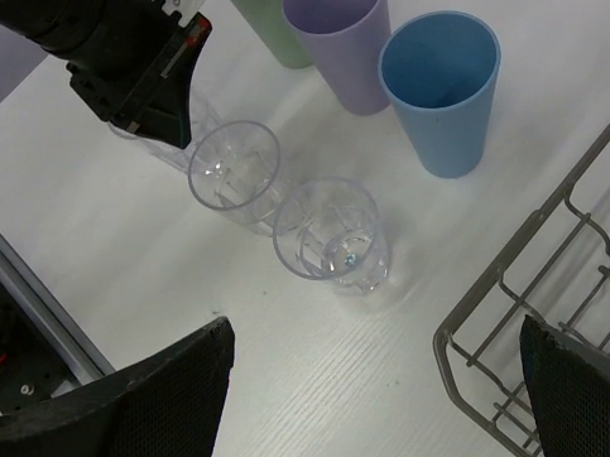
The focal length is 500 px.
Input: Relative to the gripper, which way, right or left in the camera view, is the blue tumbler at pixel (440, 63)'s sideways misalignment?
Output: right
Input: Reading this image like a line of Arabic text, which would you reach first, the lavender tumbler at pixel (336, 0) or the blue tumbler at pixel (440, 63)?
Output: the blue tumbler
Input: Should an alarm that triggers when the mint green tumbler at pixel (258, 1) is left of the gripper in the camera view stay silent?
Output: no
